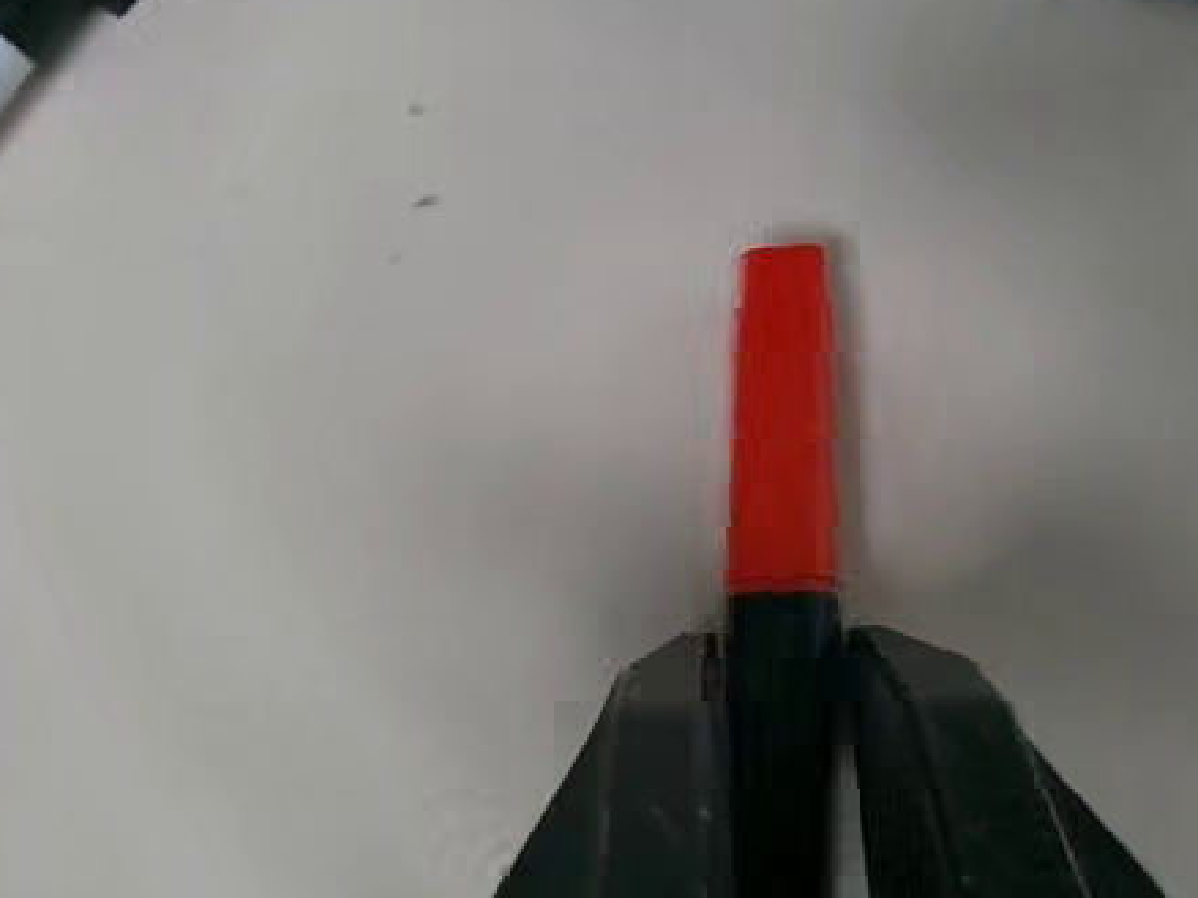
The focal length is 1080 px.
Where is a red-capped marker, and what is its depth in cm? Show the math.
Position in the image: (784, 421)
Endpoints: (783, 244), (783, 593)
Apparent size = 593 - 244 = 349 px
Real size ≈ 3.5 cm
Distance from the camera = focal length × real size / apparent size = 1080 × 3.5 / 349 = 10.8 cm
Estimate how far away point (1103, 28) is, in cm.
11.2
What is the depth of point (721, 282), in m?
0.11
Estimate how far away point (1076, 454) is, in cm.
10.3
